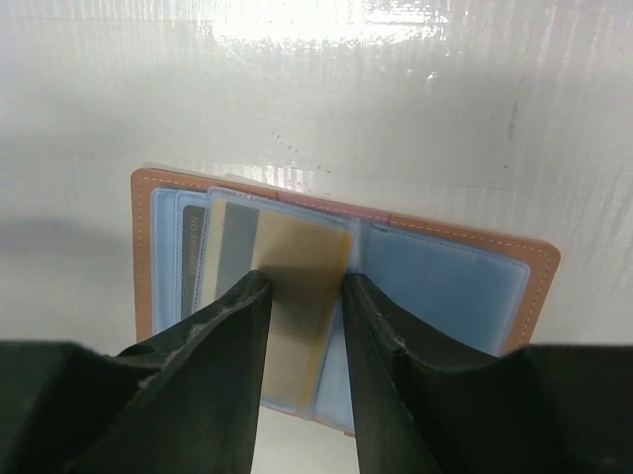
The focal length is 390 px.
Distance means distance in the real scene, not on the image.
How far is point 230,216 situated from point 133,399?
4.19 inches

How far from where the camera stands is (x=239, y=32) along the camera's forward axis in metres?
0.129

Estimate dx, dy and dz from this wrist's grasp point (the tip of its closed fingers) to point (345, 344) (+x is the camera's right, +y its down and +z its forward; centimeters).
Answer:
(1.5, 2.4, 1.1)

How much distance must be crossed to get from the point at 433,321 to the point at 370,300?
4.9 cm

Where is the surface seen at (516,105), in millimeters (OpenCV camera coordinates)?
(65, -43, 124)

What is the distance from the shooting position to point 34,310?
190 mm

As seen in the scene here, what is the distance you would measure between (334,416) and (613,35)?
6.96 inches

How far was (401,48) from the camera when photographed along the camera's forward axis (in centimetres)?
12.4

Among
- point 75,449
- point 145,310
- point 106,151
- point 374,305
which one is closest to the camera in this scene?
point 75,449

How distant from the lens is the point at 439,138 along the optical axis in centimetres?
13.1

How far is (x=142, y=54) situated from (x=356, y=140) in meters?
0.083

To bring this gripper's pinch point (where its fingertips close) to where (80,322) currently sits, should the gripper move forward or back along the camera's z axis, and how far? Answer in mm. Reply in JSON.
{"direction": "forward", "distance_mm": 37}

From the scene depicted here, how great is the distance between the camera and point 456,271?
0.459ft

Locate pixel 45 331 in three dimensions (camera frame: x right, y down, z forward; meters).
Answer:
(-0.136, 0.046, 0.193)

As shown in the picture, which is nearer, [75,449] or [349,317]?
[75,449]

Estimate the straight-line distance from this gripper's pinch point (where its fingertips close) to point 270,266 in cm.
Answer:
1.8

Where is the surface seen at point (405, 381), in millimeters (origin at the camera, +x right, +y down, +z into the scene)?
(14, 22, 61)

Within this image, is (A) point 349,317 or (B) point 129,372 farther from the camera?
(A) point 349,317

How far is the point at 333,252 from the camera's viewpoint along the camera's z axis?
0.146 m

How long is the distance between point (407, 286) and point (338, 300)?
0.027 metres

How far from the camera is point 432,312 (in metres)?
0.147

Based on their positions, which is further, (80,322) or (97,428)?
(80,322)

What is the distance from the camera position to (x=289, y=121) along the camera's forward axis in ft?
0.450

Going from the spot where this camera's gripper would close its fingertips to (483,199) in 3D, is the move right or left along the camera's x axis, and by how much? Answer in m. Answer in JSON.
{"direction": "right", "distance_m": 0.061}

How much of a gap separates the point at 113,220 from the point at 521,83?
162 millimetres

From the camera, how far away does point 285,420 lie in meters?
0.187

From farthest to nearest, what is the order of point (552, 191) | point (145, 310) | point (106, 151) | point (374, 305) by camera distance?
point (145, 310) → point (106, 151) → point (552, 191) → point (374, 305)
